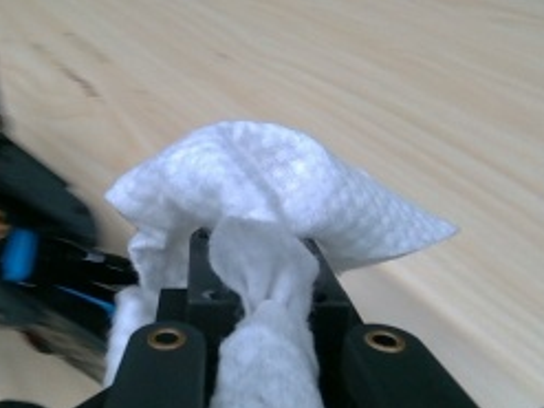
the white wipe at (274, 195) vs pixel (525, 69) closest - The white wipe at (274, 195).
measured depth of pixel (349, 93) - 279 millimetres.
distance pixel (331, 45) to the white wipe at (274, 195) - 241 millimetres.
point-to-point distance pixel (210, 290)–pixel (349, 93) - 219 millimetres.
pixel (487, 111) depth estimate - 266 millimetres.
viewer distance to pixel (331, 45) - 313 millimetres.
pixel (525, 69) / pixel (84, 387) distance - 279 millimetres.
